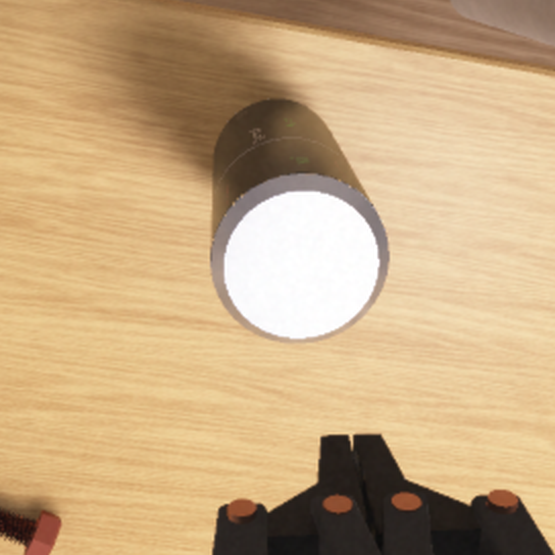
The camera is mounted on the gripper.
distance the can seen at 292,227 to the spot at pixel 270,194 - 0.01 m.
the can seen at 292,227 depth value - 0.25 m.
the spot at pixel 196,488 depth - 0.43 m.
nearer of the spot at pixel 270,194 and the spot at pixel 5,292 - The spot at pixel 270,194.
distance camera to the spot at pixel 419,382 - 0.42 m.
3D distance between the spot at pixel 539,258 and the spot at pixel 274,419 - 0.15 m.
